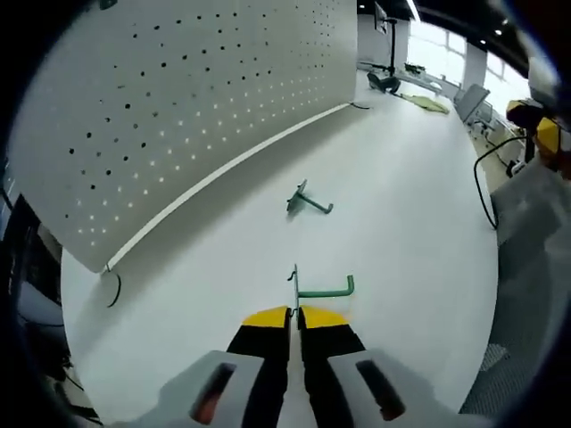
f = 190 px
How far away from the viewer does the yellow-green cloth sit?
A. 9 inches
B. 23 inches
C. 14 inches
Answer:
B
